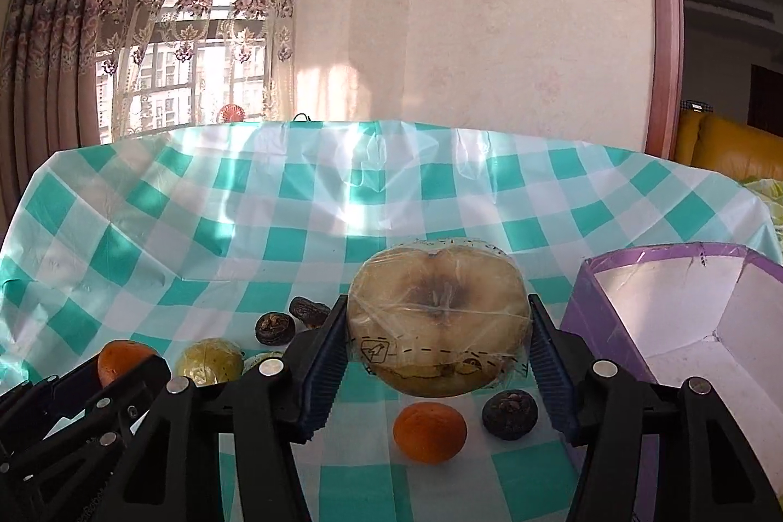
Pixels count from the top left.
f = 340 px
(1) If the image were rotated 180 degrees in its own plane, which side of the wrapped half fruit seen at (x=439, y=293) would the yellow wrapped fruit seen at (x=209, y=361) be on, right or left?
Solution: right
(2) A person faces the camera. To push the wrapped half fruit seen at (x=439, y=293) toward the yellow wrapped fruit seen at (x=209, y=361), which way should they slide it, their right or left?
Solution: right
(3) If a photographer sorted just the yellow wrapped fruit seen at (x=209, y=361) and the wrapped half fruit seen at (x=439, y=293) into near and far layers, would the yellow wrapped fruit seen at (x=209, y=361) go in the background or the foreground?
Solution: the background
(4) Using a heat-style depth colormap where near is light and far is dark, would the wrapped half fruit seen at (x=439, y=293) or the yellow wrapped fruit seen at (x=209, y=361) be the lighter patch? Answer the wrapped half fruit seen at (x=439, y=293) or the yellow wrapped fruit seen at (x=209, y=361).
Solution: the wrapped half fruit
